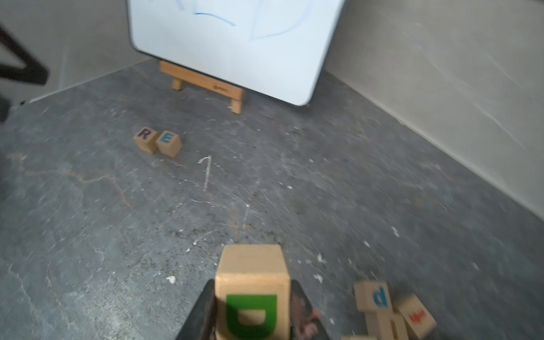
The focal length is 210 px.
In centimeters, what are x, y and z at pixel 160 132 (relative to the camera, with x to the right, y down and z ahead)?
(-22.1, -6.9, 39.2)

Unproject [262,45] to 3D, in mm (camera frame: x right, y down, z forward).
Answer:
(-18, -200, 358)

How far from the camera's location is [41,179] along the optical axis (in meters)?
0.317

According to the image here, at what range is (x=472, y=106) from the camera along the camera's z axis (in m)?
0.388

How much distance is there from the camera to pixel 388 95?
477 millimetres

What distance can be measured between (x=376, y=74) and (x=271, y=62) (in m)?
0.259

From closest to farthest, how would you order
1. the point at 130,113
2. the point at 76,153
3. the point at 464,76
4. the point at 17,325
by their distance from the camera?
the point at 17,325
the point at 76,153
the point at 464,76
the point at 130,113

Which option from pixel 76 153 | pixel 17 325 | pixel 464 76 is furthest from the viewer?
pixel 464 76

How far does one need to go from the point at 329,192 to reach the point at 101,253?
35.5cm

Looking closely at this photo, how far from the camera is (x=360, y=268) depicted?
0.299 metres

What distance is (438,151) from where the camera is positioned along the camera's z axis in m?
0.430

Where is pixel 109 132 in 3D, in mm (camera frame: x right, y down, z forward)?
(-320, -69, 380)

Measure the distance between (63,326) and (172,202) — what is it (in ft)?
0.593

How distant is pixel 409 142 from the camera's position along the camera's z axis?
0.434 meters

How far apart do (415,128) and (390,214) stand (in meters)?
0.211

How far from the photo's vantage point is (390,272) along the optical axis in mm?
301

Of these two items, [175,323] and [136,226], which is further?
[136,226]

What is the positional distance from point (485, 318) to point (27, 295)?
0.587m

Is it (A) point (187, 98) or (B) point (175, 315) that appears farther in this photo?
(A) point (187, 98)

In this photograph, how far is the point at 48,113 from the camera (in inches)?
15.38

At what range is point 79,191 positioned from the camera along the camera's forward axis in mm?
313

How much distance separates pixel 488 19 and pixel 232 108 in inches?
16.76

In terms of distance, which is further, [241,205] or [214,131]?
[214,131]
